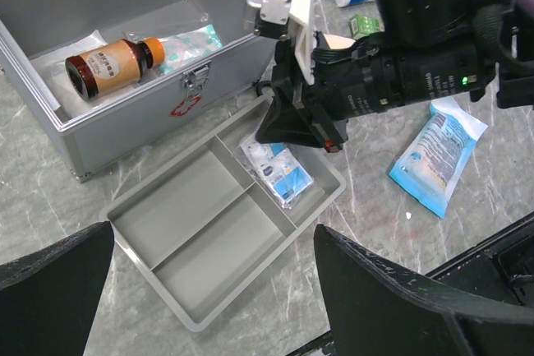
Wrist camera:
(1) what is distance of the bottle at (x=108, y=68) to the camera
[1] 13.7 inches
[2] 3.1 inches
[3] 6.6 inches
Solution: [1]
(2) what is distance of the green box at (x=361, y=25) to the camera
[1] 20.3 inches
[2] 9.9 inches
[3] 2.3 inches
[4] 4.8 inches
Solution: [1]
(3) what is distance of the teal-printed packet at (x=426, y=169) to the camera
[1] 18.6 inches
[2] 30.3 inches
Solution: [1]
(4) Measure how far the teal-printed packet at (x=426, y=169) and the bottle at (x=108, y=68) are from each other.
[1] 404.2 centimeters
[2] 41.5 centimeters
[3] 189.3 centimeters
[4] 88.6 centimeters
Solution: [2]
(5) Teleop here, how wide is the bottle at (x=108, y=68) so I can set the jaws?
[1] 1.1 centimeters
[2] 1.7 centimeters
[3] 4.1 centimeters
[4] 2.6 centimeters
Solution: [3]
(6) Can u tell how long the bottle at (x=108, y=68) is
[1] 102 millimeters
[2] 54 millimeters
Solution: [1]
